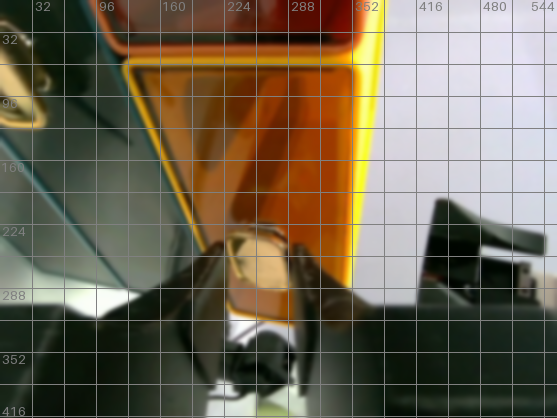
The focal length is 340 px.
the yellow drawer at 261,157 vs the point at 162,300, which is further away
The yellow drawer at 261,157

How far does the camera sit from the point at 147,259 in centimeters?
18.9 centimetres

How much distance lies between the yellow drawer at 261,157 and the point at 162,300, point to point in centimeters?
5.7 centimetres

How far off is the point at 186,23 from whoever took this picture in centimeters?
8.8 centimetres

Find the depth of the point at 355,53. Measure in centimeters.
8.2 centimetres

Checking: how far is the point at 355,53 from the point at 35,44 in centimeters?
9.7 centimetres

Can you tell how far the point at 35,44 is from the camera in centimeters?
10.4 centimetres

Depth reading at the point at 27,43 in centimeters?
10.3 centimetres

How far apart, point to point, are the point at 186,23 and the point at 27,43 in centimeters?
5.5 centimetres

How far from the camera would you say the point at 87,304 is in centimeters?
31.9 centimetres

